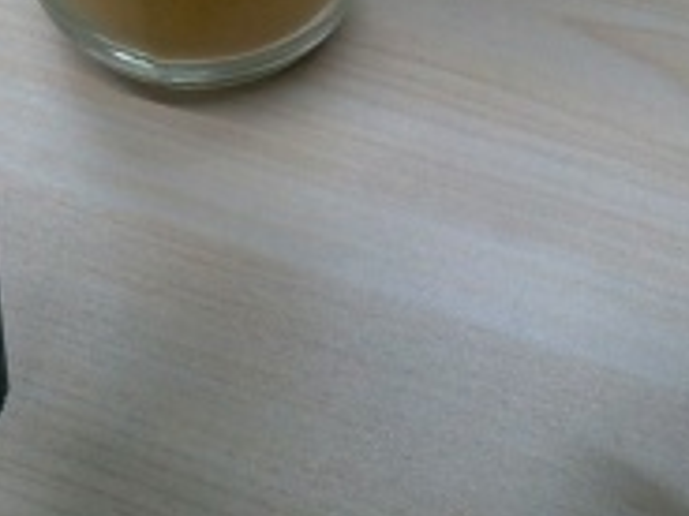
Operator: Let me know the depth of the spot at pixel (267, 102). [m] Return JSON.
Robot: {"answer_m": 0.165}
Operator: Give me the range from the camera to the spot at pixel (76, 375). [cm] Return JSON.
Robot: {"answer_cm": 13.2}
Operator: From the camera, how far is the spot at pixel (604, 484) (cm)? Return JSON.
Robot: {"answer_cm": 13.0}
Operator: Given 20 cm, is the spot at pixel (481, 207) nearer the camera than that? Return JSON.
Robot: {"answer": true}
